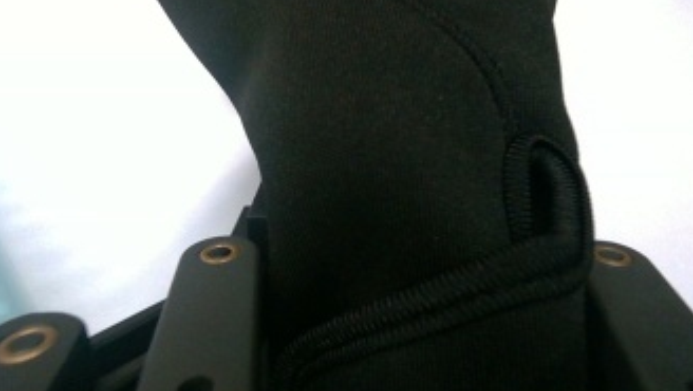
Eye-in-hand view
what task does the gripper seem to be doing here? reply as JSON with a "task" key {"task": "holding or handling a black fabric item"}
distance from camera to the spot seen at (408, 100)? 0.067 m
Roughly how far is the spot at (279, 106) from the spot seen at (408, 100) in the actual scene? 0.021 m
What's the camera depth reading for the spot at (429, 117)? 0.066 m
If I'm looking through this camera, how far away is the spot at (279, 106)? 0.073 m
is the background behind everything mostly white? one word Yes
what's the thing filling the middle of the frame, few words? black fabric item with stitched edges
